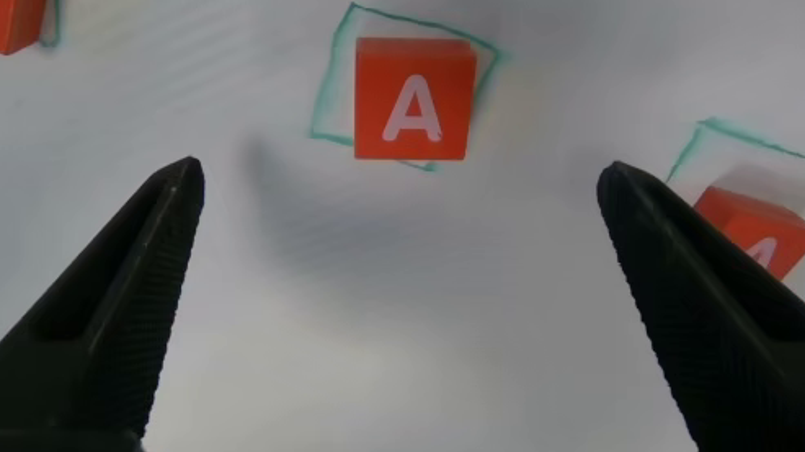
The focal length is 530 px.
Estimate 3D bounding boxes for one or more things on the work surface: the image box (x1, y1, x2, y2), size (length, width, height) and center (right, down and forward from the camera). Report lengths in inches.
- red letter block: [354, 38, 477, 160], [1.2, 1.1, 0.6], [0.1, -1.4, 5.4] in

